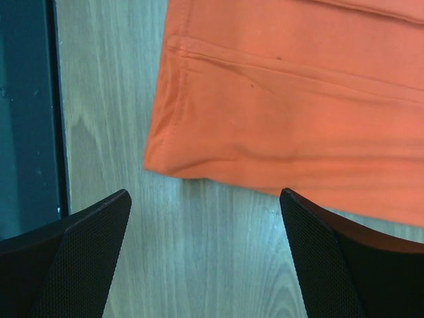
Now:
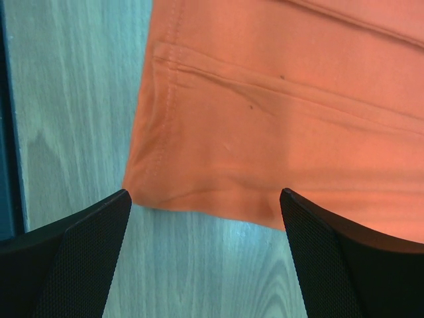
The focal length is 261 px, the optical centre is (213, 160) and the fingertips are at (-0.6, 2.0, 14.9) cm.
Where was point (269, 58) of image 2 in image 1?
[266, 42]
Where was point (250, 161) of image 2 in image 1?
[253, 133]
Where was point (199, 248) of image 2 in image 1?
[211, 215]
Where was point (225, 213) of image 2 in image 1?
[233, 181]
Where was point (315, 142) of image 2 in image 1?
[312, 114]
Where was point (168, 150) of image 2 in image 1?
[181, 126]
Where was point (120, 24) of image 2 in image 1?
[143, 25]
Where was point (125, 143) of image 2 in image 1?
[146, 121]
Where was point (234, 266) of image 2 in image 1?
[245, 233]
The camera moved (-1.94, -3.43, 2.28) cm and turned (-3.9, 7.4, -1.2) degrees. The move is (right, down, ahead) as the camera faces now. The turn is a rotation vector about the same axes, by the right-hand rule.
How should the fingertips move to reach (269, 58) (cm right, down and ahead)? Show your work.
Match in image 1: (266, 42)
Lens distortion: small
With the camera's turn undone = (266, 42) rotated by (3.9, -7.4, 1.2) degrees = (235, 23)
Parallax in y = 23 - 58 = -35 px
Pixels from centre = 23 - 160 = -137 px
Depth = (focal length × move down - pixels from centre × move ahead) / parallax = (261 × (-3.43) - (-137) × 2.28) / (-35) = (-895.23 - (-312.36)) / (-35) = -582.87 / (-35) = 16.7 cm
Right of the camera = (x - centre x) × depth / focal length = (269 - 213) × 16.7 / 261 = 3.6 cm
Down from the camera = (y - centre y) × depth / focal length = (58 - 160) × 16.7 / 261 = -6.5 cm
From the fingertips = (right, down, depth) - fingertips = (3.6, -6.5, 16.7) - (-0.6, 2.0, 14.9) = (4.2, -8.5, 1.8) cm
Between the fingers? no
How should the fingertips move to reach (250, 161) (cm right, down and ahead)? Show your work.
Match in image 1: (253, 133)
Lens distortion: small
With the camera's turn undone = (253, 133) rotated by (3.9, -7.4, 1.2) degrees = (220, 116)
Parallax in y = 116 - 161 = -45 px
Pixels from centre = 116 - 160 = -44 px
Depth = (focal length × move down - pixels from centre × move ahead) / parallax = (261 × (-3.43) - (-44) × 2.28) / (-45) = (-895.23 - (-100.32)) / (-45) = -794.91 / (-45) = 17.7 cm
Right of the camera = (x - centre x) × depth / focal length = (250 - 213) × 17.7 / 261 = 2.5 cm
Down from the camera = (y - centre y) × depth / focal length = (161 - 160) × 17.7 / 261 = 0.1 cm
From the fingertips = (right, down, depth) - fingertips = (2.5, 0.1, 17.7) - (-0.6, 2.0, 14.9) = (3.1, -1.9, 2.8) cm
Between the fingers? no
